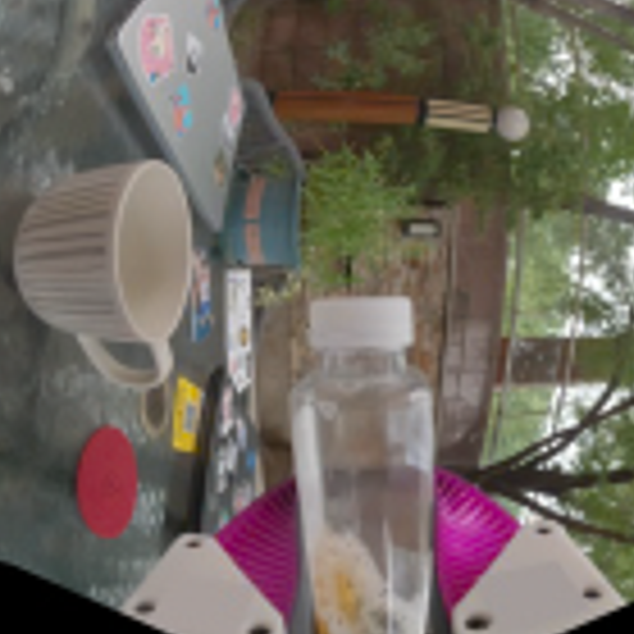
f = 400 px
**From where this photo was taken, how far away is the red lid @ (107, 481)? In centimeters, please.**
27.2 centimeters or so.

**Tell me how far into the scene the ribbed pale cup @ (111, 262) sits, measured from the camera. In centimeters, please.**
Depth: 17.3 centimeters.

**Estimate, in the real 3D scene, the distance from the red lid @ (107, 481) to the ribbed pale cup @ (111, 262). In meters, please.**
~0.201 meters

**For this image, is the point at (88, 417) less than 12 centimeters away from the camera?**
No.

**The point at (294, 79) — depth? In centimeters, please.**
273.9 centimeters, roughly.

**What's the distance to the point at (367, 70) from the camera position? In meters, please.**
About 2.469 meters from the camera.

